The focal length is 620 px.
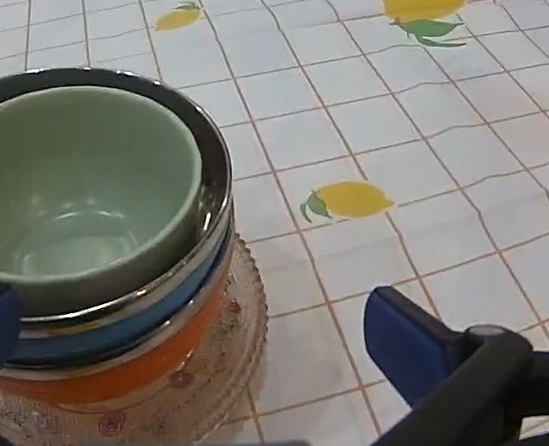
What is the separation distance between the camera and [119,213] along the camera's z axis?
0.21m

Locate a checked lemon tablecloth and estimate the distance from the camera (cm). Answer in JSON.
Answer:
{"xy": [455, 151], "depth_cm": 38.4}

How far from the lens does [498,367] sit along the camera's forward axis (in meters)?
0.08

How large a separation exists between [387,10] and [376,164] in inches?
7.22

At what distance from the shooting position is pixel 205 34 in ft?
1.55

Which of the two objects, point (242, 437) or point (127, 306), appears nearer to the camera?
point (127, 306)

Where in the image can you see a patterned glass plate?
(246, 335)

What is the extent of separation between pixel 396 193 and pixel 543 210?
0.298 ft

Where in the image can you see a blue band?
(121, 322)

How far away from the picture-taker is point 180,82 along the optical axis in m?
0.43

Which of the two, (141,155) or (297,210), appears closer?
(141,155)

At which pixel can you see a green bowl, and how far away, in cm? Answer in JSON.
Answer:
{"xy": [71, 201], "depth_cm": 21.4}

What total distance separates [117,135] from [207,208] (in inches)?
1.98

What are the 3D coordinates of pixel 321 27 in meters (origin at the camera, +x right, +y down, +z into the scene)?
(0.039, -0.153, 0.478)

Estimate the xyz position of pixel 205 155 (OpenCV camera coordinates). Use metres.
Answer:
(-0.022, -0.021, 0.198)

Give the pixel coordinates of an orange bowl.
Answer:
(113, 389)

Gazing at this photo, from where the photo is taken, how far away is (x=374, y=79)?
43.4 centimetres

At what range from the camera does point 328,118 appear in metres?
0.41

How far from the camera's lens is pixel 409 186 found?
0.36 metres

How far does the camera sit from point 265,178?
37.0cm

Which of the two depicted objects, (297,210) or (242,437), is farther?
(297,210)

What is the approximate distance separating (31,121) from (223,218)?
81mm
